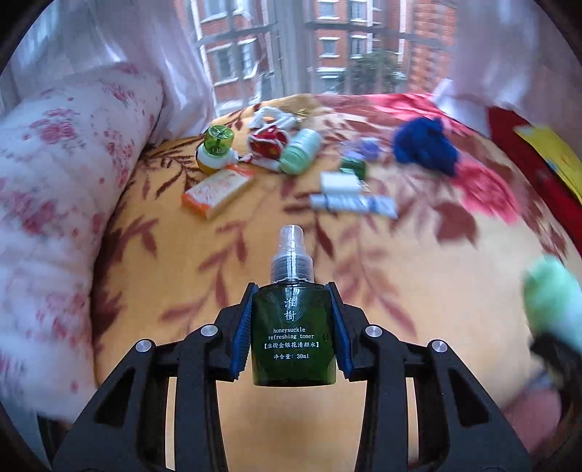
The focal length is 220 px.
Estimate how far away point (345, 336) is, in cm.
7.6
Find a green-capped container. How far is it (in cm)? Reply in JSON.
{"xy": [216, 148], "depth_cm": 32.9}
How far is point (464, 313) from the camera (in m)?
0.185
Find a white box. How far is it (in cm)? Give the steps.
Pixel: (339, 182)
Edge pixels: (320, 182), (361, 182)
Span in pixels = 361 - 320 = 41 px
Real span ≈ 5.8 cm
Distance from the camera = focal length × real span / span in pixels = 220 × 5.8 / 41 = 31.1 cm
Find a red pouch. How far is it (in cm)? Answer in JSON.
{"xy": [267, 144], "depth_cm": 34.3}
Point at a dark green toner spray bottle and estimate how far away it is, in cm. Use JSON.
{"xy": [293, 337], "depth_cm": 8.6}
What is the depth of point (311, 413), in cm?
14.4
